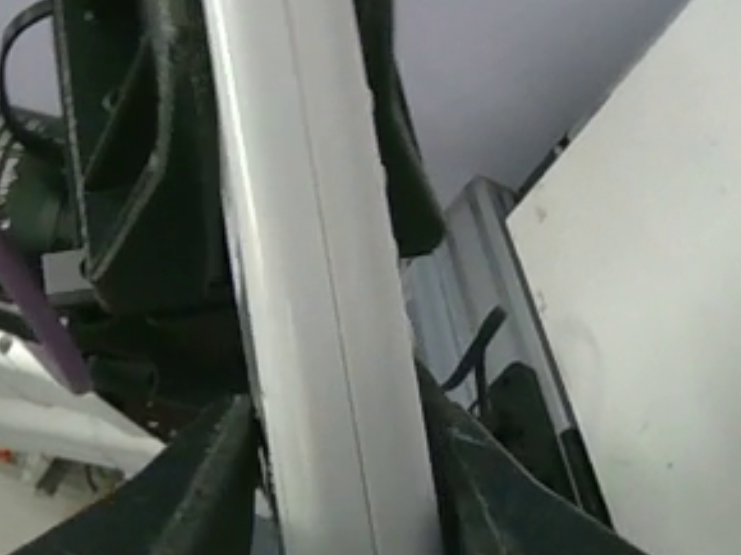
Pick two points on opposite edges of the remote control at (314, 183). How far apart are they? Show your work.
Real size ≈ 1.7 cm
Edge pixels: (226, 198), (382, 173)
Size in pixels = √((382 - 226)² + (198 - 173)²) = 158 px
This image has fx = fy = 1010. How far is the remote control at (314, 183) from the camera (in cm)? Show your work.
Distance = focal length × real size / size in pixels = 1010 × 1.7 / 158 = 10.9 cm
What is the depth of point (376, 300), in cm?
10.6
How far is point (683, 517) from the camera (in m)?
0.433
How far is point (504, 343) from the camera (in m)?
0.601
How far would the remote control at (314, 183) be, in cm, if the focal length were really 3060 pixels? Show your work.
Distance = focal length × real size / size in pixels = 3060 × 1.7 / 158 = 32.9 cm
